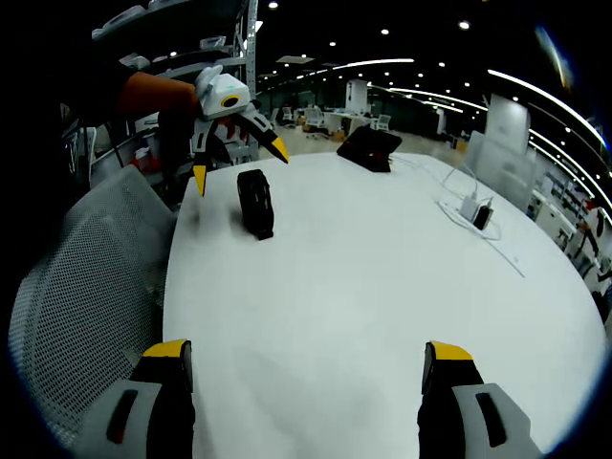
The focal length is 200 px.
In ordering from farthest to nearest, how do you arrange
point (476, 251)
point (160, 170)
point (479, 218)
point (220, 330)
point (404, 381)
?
point (160, 170) → point (479, 218) → point (476, 251) → point (220, 330) → point (404, 381)

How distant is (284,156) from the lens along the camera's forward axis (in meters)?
0.312

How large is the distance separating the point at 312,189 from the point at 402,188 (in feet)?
0.694

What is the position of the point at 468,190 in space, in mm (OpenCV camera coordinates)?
(488, -159, 464)

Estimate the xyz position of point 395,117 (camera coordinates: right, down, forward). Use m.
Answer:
(2.307, -3.341, 4.285)

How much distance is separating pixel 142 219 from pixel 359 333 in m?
0.378

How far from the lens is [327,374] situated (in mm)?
148

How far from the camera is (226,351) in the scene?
160 millimetres

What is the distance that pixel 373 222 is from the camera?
317mm

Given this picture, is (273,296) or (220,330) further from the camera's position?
(273,296)

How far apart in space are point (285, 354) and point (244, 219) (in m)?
0.224

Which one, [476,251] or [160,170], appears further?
[160,170]

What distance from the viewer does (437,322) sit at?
0.587 ft

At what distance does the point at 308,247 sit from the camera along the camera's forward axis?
27.1 cm

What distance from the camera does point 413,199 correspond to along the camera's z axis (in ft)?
1.268

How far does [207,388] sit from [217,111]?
34.9cm

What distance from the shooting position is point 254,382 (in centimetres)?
14.0
